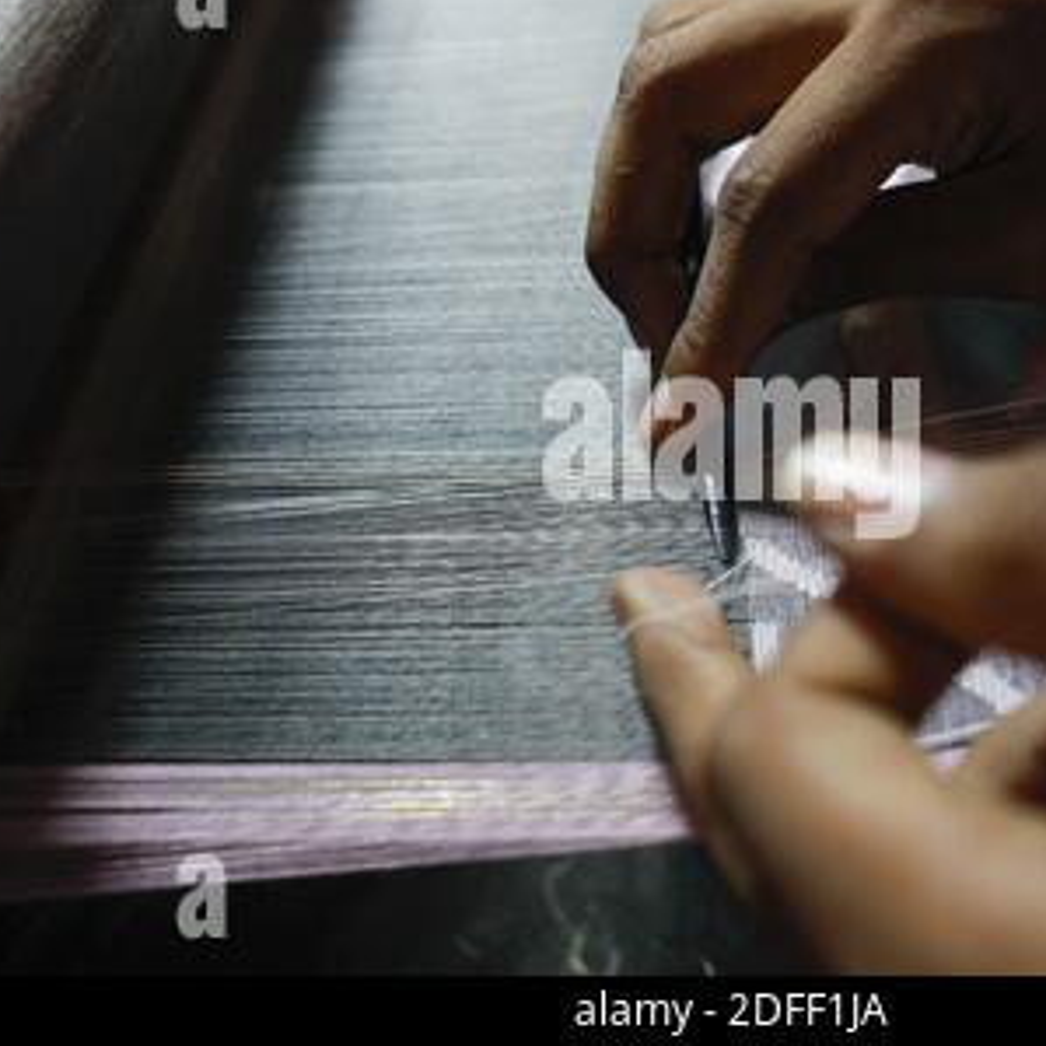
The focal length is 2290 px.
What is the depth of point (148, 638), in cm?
30.6
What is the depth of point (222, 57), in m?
0.398
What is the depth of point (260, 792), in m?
0.290
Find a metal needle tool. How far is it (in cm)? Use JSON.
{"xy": [729, 449], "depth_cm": 31.9}
